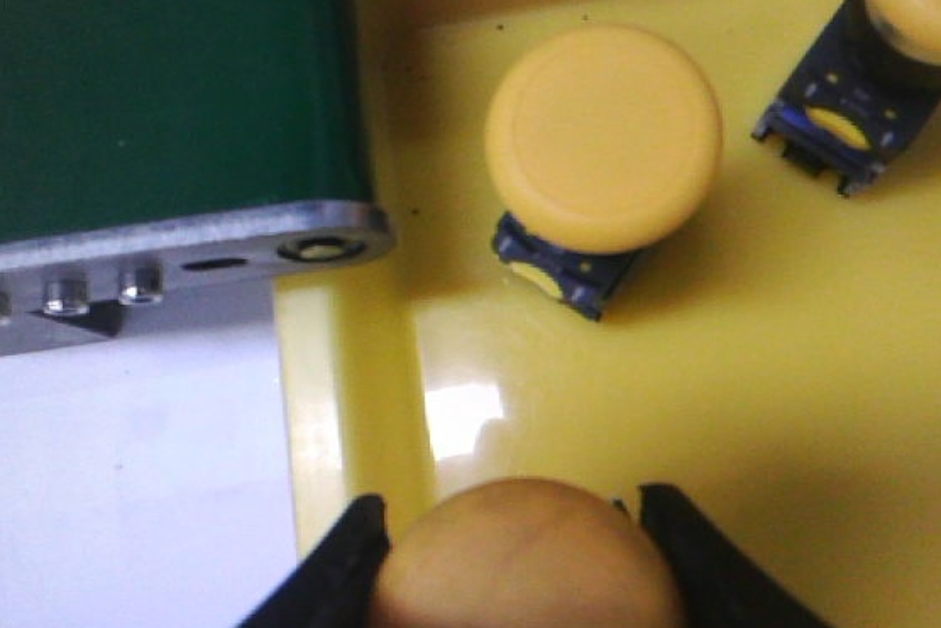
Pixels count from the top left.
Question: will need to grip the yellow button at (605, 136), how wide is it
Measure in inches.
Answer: 1.5 in

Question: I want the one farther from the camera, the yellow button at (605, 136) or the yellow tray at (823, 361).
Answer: the yellow tray

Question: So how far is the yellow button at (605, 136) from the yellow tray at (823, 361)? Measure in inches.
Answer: 3.9 in

